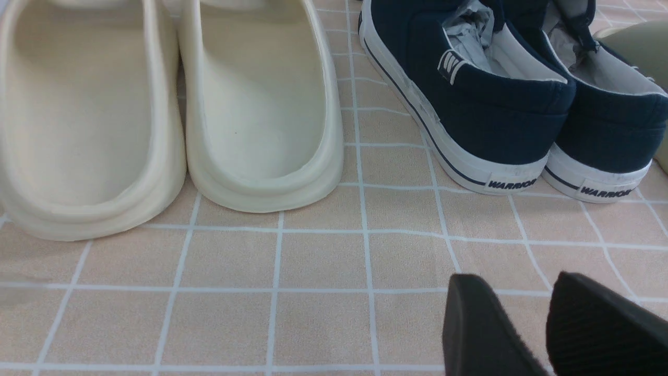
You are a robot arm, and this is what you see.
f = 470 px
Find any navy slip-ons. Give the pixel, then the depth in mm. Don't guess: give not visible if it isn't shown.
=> column 496, row 104, 307 mm
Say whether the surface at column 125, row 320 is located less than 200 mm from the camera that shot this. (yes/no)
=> no
